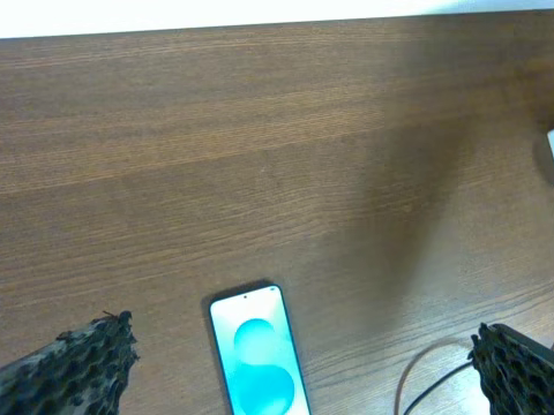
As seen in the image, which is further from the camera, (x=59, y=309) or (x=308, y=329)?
(x=308, y=329)

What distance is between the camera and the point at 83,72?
0.390m

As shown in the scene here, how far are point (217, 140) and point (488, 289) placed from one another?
0.382m

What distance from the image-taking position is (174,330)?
37.3 cm

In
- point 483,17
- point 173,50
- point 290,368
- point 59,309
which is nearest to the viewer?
point 59,309

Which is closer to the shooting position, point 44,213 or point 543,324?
point 44,213

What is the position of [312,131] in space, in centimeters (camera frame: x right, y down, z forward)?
(4.2, -8.8, 43.5)

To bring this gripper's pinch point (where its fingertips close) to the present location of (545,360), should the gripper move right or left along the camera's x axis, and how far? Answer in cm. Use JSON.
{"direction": "right", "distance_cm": 4.4}

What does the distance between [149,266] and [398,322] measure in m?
0.279

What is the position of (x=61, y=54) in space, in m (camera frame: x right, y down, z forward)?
(-0.211, -0.151, 0.388)

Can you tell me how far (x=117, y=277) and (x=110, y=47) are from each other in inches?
9.16

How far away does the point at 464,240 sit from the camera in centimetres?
45.9

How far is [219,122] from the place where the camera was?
0.413 metres

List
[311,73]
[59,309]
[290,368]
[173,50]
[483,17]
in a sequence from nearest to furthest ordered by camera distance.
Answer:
1. [59,309]
2. [290,368]
3. [173,50]
4. [311,73]
5. [483,17]

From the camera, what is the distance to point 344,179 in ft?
1.427

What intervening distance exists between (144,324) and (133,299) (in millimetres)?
27

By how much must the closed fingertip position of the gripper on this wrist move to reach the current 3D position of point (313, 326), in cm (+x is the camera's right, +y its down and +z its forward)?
(3.2, 9.5, 30.7)

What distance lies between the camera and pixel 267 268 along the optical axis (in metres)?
0.401

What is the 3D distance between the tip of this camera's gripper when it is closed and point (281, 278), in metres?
0.310

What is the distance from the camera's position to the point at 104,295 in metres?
0.365

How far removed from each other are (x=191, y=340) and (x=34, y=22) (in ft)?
1.109

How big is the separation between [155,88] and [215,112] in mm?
65

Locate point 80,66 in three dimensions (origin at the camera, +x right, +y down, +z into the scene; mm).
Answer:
(-195, -141, 390)

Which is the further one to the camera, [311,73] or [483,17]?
[483,17]

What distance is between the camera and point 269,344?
380mm

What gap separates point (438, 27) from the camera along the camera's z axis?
498mm

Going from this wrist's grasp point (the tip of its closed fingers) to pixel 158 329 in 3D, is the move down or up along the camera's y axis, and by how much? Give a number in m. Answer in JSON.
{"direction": "down", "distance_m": 0.083}
